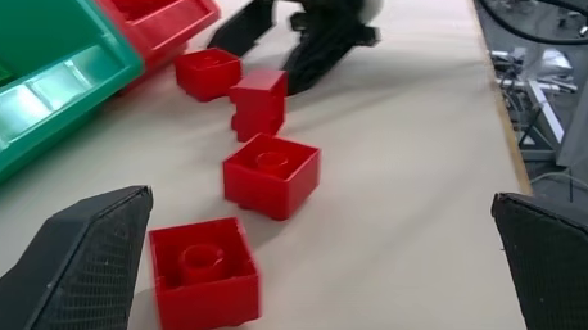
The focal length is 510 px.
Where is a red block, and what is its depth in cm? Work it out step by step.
Location: (207, 276)
Opposite edges: (197, 224), (214, 328)
Apparent size = sqrt((214 - 197)^2 + (328 - 224)^2) = 105 px
Actual size ≈ 3.4 cm
Depth = focal length * actual size / apparent size = 510 * 3.4 / 105 = 16.5 cm
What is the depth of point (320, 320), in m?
0.162
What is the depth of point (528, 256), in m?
0.089
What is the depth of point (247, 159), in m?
0.216
